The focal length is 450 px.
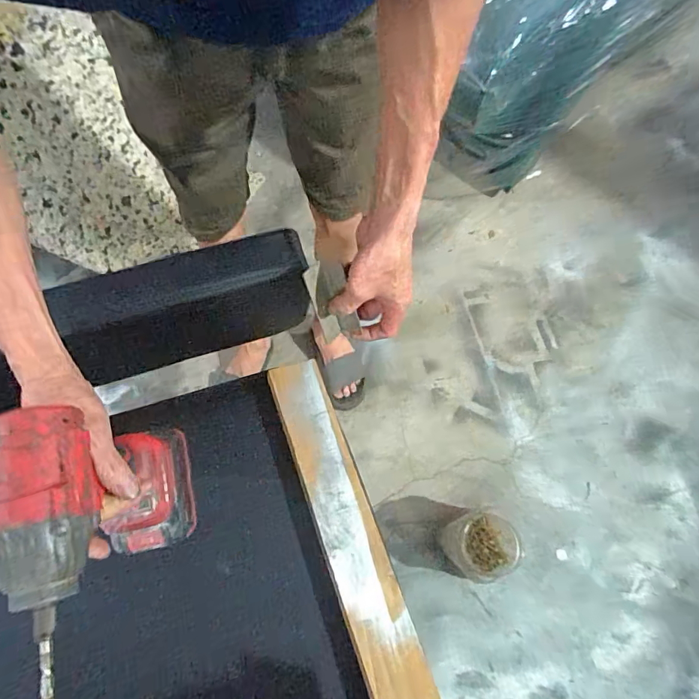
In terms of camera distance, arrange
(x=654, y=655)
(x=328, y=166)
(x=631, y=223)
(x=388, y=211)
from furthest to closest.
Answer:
(x=631, y=223) → (x=654, y=655) → (x=328, y=166) → (x=388, y=211)

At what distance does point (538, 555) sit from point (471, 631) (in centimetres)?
21.9

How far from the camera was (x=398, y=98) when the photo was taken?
1.227 ft

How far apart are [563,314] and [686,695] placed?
883mm

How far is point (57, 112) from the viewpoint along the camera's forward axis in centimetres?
110.3

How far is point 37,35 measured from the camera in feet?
3.330

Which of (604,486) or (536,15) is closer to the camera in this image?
(536,15)

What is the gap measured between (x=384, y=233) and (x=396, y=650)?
1.539 ft

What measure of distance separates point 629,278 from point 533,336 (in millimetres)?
336

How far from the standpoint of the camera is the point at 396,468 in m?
1.108

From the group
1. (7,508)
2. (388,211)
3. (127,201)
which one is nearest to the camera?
(7,508)

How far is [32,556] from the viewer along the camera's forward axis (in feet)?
0.864

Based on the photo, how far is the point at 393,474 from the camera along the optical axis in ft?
3.609

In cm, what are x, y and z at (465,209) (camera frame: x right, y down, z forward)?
(35.8, -43.7, 144.0)

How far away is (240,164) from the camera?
69.1cm

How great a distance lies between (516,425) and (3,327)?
42.34 inches

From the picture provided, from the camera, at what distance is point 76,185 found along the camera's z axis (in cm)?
116.0

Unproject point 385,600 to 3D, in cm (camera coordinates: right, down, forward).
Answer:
(4.2, 30.2, 55.2)

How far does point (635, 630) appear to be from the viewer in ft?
3.224

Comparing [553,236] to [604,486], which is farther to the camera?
[553,236]

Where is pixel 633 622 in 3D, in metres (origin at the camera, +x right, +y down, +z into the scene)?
(0.584, 0.565, 0.986)

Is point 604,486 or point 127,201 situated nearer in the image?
point 604,486

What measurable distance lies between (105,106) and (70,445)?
125.1 centimetres
